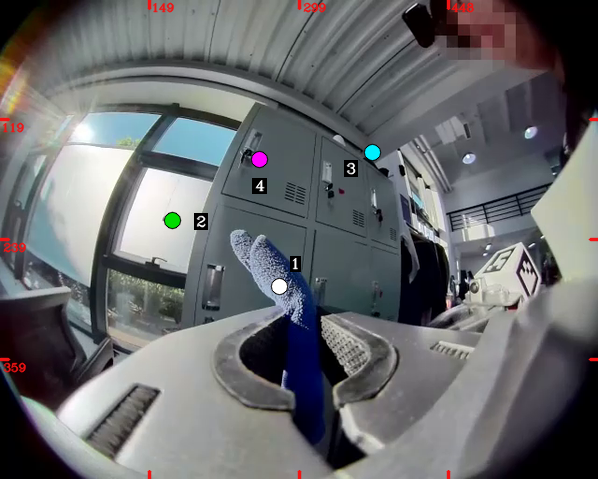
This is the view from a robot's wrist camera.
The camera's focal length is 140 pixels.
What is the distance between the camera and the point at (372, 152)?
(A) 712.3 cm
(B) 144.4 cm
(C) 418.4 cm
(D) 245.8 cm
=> (B)
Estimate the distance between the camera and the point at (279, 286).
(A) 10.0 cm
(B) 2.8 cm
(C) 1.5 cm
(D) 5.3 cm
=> (A)
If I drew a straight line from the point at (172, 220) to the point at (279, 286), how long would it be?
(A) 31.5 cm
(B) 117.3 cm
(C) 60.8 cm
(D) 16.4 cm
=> (B)
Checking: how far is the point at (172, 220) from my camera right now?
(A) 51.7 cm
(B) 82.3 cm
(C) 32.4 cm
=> (B)
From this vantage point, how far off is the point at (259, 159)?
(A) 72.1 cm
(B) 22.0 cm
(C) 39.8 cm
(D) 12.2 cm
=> (C)
